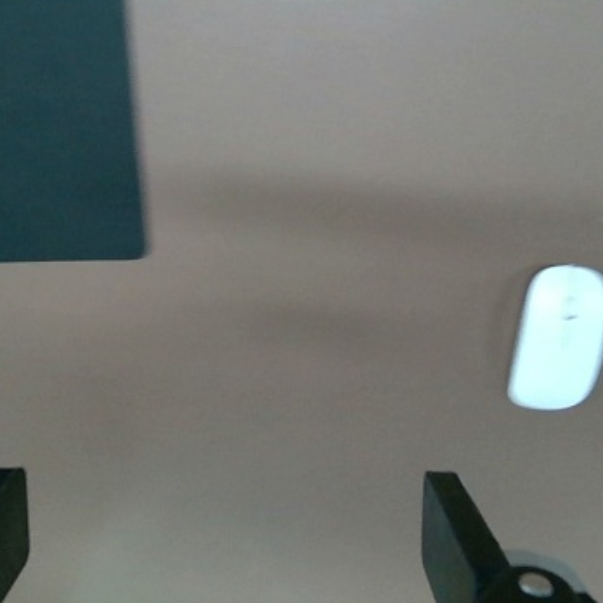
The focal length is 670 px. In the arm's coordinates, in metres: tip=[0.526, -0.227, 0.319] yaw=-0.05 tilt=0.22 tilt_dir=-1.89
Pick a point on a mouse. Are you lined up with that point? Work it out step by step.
Mouse: at (557, 338)
Where the gripper would land: (280, 185)
Error right in the picture ≈ 0.199 m
Error up in the picture ≈ -0.110 m
Picture right, in the arm's axes = (cos(yaw), sin(yaw)) = (cos(-0.05), sin(-0.05)) = (0.999, -0.050)
Picture up, in the arm's axes = (-sin(yaw), cos(yaw)) = (0.050, 0.999)
Move = error right × picture right + error up × picture up = 0.199 × (0.999, -0.050) + (-0.110) × (0.050, 0.999) = (0.193, -0.120) m
New position = tip + move = (0.526, -0.227) + (0.193, -0.120) = (0.719, -0.347) m
Distance to move = √(0.193² + (-0.120)²) = 0.227 m
Lined up (within 0.02 m)? 0.227 ≥ 0.02, so no
